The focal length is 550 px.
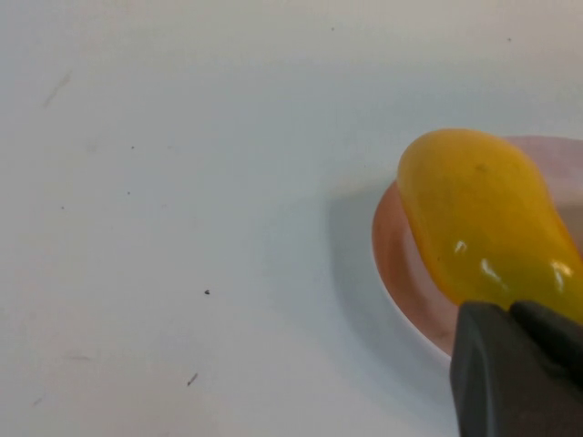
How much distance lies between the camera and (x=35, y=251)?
1.021 feet

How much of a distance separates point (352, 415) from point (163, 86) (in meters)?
0.32

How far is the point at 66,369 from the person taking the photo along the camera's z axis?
0.25 m

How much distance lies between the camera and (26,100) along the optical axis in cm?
44.1

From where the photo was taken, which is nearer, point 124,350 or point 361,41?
point 124,350

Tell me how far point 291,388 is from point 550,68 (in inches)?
13.55

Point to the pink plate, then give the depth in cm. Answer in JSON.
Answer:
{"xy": [401, 264], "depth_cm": 28.4}

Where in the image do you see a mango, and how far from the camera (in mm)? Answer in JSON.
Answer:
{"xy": [478, 218], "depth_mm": 223}

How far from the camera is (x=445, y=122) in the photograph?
1.268 feet

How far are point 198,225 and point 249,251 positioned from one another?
0.128 feet

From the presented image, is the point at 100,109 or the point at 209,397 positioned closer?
the point at 209,397

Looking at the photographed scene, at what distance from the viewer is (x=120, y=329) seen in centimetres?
26.7

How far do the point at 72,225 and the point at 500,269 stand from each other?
0.24m

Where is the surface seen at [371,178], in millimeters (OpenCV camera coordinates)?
(52, -33, 345)

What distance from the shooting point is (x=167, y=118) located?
40.9cm

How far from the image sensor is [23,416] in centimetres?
23.5

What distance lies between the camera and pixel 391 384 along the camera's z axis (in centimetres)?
23.8

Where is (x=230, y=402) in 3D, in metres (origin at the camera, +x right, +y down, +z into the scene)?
(-0.025, 0.073, 0.235)

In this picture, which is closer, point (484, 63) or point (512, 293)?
point (512, 293)
